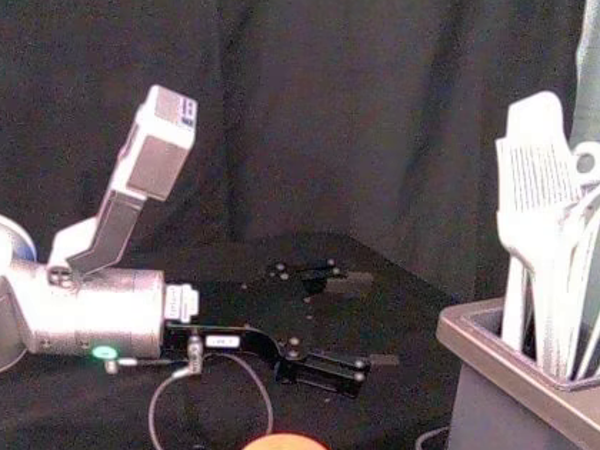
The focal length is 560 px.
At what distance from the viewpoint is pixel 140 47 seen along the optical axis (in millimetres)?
689

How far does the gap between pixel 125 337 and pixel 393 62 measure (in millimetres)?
598

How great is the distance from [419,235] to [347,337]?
0.388m

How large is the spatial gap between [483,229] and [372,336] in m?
0.407

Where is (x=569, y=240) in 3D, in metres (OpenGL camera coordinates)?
(0.109, -0.007, -0.240)

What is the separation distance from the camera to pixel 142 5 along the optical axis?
0.674 m

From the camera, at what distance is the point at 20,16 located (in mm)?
636

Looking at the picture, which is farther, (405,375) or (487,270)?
(487,270)

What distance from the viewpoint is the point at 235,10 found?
71.7cm

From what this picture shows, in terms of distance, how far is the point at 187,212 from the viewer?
774mm

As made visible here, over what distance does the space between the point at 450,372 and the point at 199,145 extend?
42.8 centimetres

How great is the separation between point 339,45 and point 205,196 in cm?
26.8

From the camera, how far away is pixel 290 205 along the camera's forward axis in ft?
2.705

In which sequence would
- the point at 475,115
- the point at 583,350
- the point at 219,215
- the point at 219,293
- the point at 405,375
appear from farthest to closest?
1. the point at 475,115
2. the point at 219,215
3. the point at 405,375
4. the point at 219,293
5. the point at 583,350

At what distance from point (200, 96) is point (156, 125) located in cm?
49.1

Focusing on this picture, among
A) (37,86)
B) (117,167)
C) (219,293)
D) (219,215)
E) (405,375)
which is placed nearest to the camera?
(117,167)

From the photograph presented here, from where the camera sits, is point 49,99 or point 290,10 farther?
point 290,10

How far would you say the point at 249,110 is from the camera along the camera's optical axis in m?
0.761

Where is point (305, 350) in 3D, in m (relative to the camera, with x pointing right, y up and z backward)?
(0.003, -0.077, -0.343)

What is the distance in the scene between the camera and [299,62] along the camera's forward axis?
2.503 feet

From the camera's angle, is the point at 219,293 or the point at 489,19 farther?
the point at 489,19

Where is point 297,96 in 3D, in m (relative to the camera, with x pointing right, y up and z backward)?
(-0.004, 0.172, -0.777)

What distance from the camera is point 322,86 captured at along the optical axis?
30.79 inches
